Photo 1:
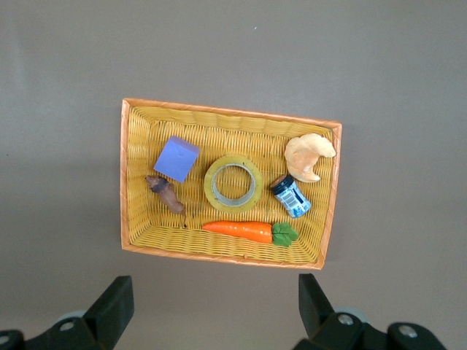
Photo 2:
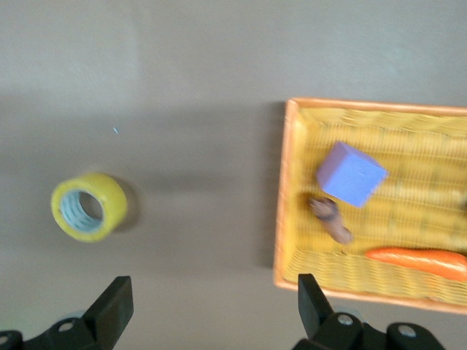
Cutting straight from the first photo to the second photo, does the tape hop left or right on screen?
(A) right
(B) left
B
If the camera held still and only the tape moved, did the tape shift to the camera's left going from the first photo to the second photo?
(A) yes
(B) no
A
